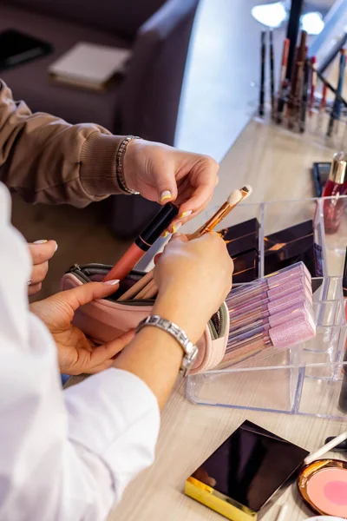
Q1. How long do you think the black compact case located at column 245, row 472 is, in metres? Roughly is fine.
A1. 0.10

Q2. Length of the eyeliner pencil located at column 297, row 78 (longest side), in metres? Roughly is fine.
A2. 0.14

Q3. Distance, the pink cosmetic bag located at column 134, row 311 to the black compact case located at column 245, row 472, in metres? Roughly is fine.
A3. 0.19

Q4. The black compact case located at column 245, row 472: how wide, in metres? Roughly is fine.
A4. 0.07

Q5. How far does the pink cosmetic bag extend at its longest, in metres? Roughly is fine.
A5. 0.17

